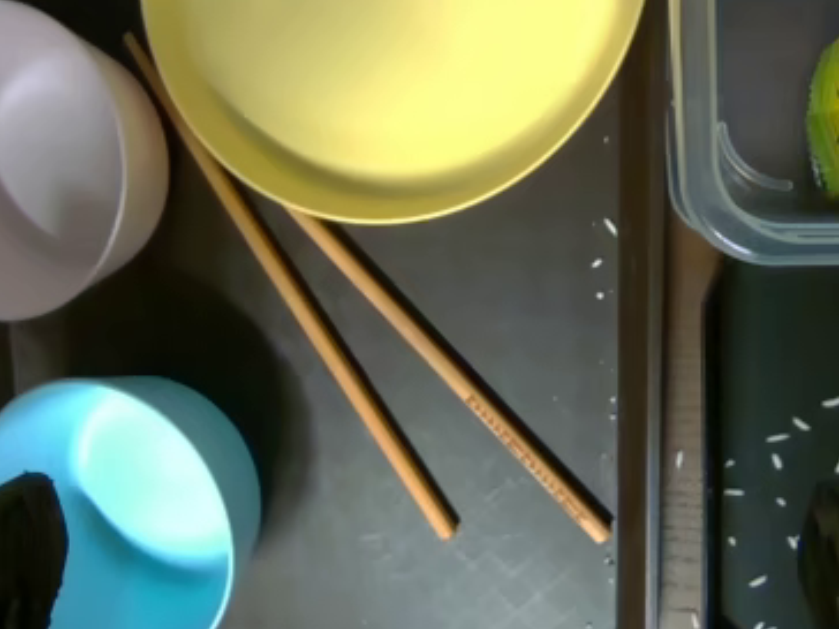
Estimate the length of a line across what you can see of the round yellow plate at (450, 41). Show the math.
Actual size ~ 17.6 cm
Opposite edges: (150, 41), (628, 41)
Size in pixels = 628 - 150 = 478 px
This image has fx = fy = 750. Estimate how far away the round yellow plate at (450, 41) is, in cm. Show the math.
Depth = focal length * actual size / size in pixels = 750 * 17.6 / 478 = 27.6 cm
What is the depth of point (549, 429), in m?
0.280
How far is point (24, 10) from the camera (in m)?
0.262
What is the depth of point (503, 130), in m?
0.267
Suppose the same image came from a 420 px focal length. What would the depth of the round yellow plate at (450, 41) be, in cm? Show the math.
Depth = focal length * actual size / size in pixels = 420 * 17.6 / 478 = 15.5 cm
